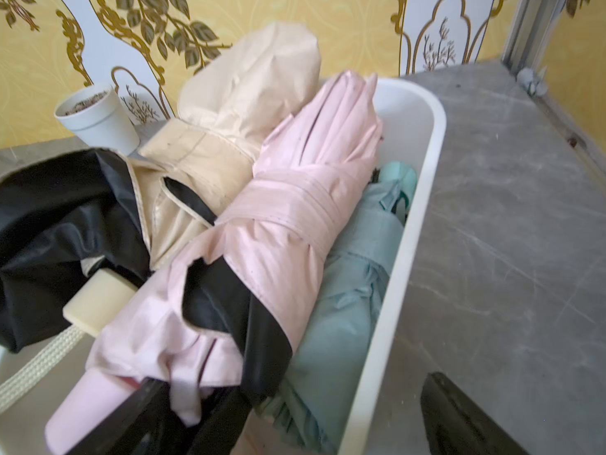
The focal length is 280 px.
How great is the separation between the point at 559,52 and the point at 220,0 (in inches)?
18.36

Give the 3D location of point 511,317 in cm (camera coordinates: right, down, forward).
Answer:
(15.9, 6.5, 21.9)

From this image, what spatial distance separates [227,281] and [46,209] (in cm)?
8.1

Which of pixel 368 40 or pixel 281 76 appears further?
pixel 368 40

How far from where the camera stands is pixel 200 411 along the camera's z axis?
0.277ft

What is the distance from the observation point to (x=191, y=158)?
5.70 inches

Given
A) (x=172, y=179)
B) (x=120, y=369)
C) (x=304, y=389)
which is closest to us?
(x=120, y=369)

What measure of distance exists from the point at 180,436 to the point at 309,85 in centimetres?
15.8

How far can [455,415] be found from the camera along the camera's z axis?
0.079 meters

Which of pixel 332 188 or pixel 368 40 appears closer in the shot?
pixel 332 188

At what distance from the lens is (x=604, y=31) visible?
12.33 inches

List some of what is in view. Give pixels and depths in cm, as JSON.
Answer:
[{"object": "cream umbrella", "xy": [246, 108], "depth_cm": 14.9}, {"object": "teal umbrella", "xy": [357, 254], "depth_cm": 14.4}]

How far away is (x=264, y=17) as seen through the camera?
42.4 cm

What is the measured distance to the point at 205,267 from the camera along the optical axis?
0.092 m

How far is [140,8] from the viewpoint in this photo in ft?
1.373

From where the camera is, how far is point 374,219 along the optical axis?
154 millimetres

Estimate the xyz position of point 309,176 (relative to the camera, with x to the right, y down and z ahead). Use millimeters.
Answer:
(3, -21, 124)
